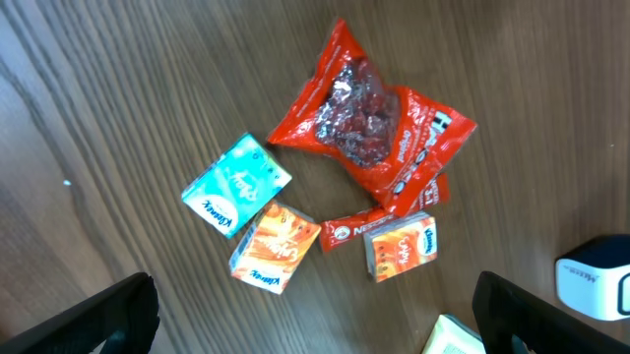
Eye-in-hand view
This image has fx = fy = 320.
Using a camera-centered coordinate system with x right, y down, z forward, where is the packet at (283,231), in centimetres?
-2.8, 4.6, 27.6
